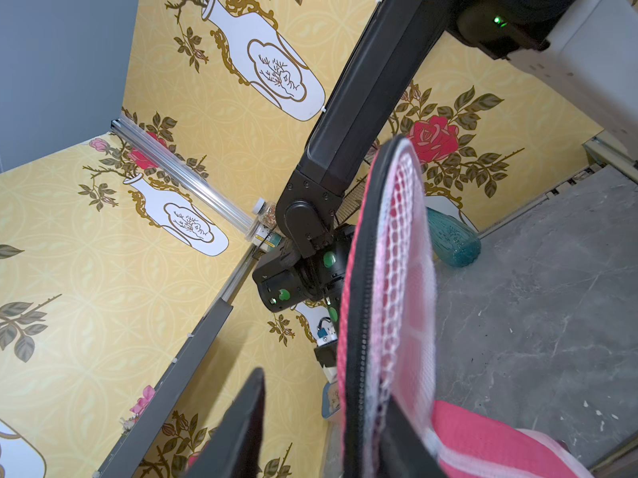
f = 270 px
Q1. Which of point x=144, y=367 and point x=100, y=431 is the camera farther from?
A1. When point x=144, y=367 and point x=100, y=431 are compared by camera distance, the farther is point x=144, y=367.

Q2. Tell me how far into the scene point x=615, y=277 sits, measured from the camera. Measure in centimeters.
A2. From where the picture was taken, point x=615, y=277 is about 39.0 cm away.

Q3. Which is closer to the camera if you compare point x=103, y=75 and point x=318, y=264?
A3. Measured from the camera, the closer of point x=103, y=75 and point x=318, y=264 is point x=318, y=264.

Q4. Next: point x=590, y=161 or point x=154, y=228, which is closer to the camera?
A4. Between point x=590, y=161 and point x=154, y=228, the one more in the foreground is point x=590, y=161.

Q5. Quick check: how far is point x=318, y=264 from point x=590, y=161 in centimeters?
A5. The real-world distance between point x=318, y=264 and point x=590, y=161 is approximately 64.1 cm.

